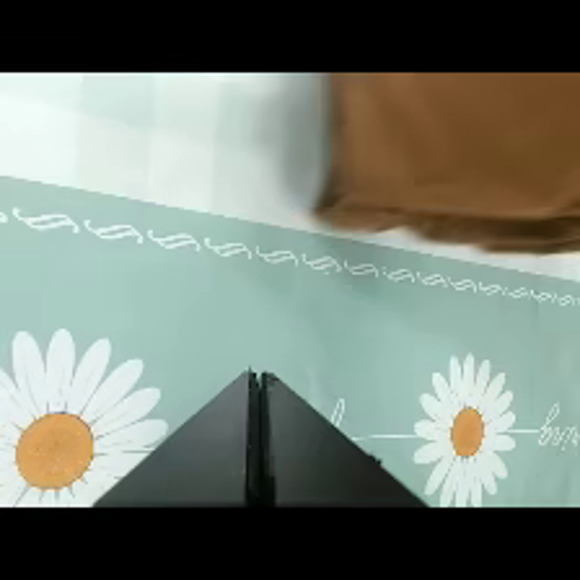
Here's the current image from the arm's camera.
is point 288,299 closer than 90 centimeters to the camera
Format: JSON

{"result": true}

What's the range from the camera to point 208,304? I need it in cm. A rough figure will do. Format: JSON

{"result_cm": 36}

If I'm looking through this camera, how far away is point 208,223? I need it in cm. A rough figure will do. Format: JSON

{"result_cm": 36}

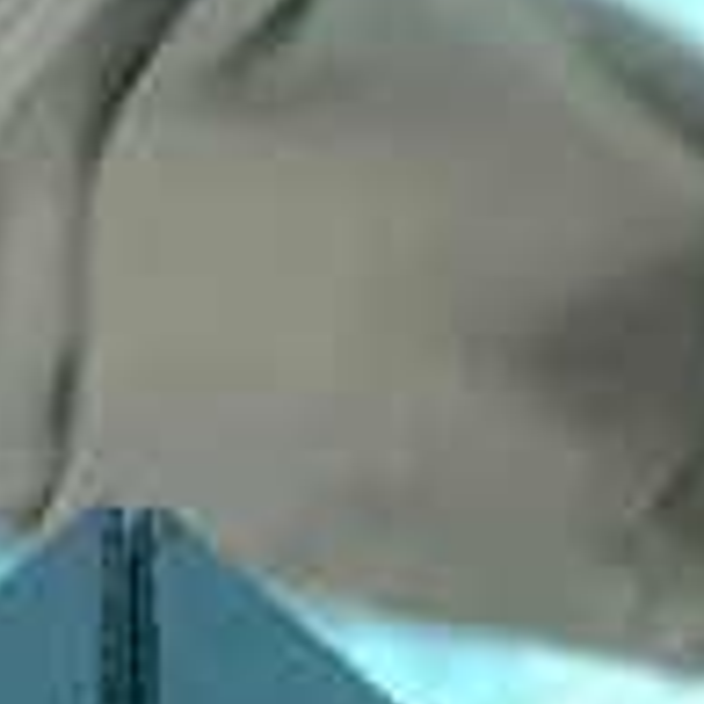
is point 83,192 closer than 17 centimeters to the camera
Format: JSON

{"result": false}

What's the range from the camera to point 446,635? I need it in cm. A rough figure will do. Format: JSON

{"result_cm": 43}

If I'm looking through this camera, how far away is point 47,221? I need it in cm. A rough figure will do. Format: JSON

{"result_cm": 36}

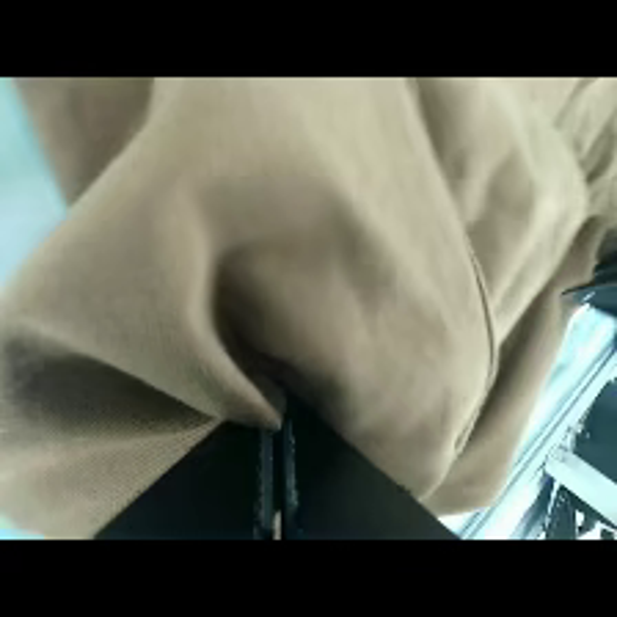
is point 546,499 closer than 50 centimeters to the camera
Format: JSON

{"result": false}

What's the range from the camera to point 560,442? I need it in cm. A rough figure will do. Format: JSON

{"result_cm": 60}

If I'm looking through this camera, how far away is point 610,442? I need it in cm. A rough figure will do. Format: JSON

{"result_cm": 63}

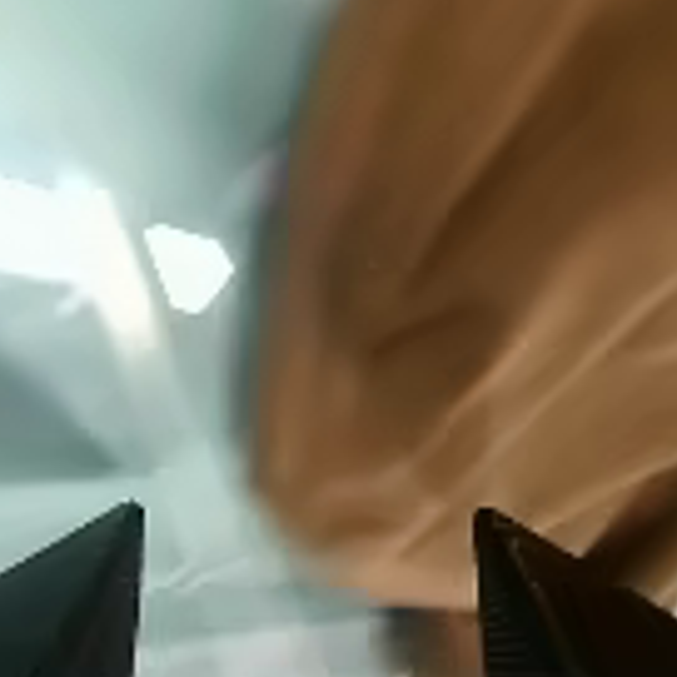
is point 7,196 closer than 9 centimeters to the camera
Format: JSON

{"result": false}

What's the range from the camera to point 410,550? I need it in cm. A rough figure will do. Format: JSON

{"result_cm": 26}

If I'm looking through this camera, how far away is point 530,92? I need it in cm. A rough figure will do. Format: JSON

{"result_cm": 17}

